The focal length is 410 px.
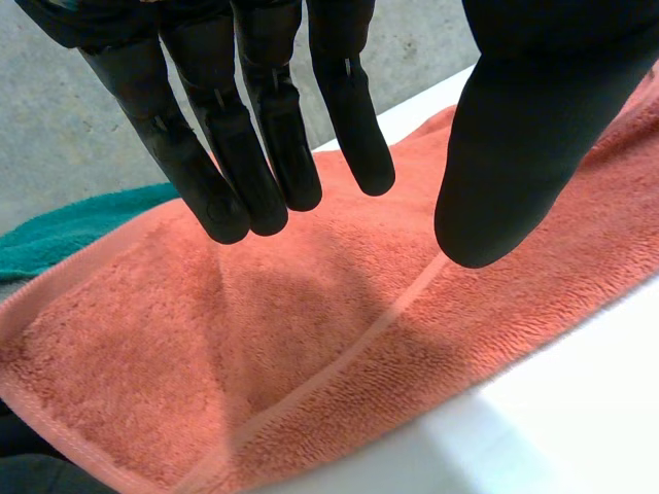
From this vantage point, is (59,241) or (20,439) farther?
(59,241)

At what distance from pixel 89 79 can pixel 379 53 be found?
1.365ft

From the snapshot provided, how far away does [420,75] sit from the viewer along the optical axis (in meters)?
0.682

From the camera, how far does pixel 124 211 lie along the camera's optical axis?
34.3 cm

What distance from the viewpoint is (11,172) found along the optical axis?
517 millimetres

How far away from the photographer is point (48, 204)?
546 millimetres

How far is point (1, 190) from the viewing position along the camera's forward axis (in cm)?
52.0

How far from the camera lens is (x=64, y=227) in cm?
33.1

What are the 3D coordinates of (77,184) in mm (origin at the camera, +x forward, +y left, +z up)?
(551, 347, 90)

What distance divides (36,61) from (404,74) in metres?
0.516

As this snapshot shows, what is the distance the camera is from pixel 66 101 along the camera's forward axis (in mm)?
511

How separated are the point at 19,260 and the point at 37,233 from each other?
0.462 ft

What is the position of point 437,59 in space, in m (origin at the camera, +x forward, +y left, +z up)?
(0.683, -0.181, 0.326)

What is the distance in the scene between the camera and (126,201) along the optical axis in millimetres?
354

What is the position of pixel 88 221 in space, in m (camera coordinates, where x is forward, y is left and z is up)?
(0.337, 0.204, 0.024)

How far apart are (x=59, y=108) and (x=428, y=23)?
0.558 metres

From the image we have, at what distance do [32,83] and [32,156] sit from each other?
0.090 m

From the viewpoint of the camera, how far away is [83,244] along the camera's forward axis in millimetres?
236

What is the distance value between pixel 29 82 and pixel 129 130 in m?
0.118
